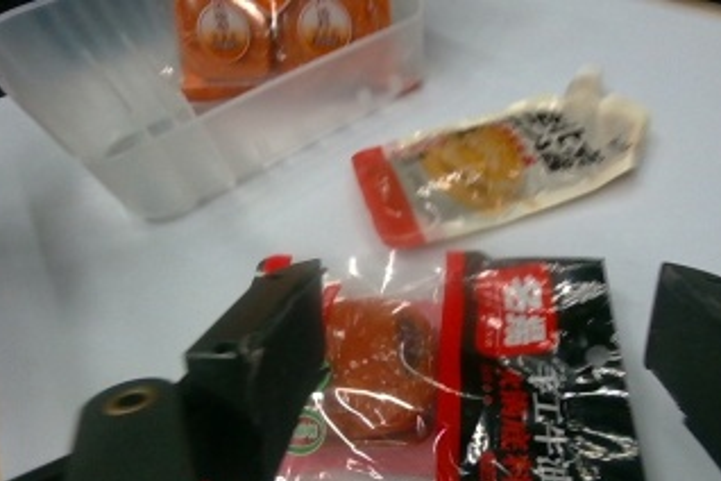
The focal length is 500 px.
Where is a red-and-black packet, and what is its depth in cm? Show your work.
Location: (538, 452)
Endpoints: (440, 392), (628, 397)
Span in the image = √((628 − 440)² + (397 − 392)²) = 188 px
Physical span ≈ 6.5 cm
Depth = focal length × physical span ÷ span in the image = 500 × 6.5 ÷ 188 = 17.3 cm
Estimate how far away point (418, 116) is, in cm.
32.8
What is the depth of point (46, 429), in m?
0.207
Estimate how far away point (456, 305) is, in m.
0.203
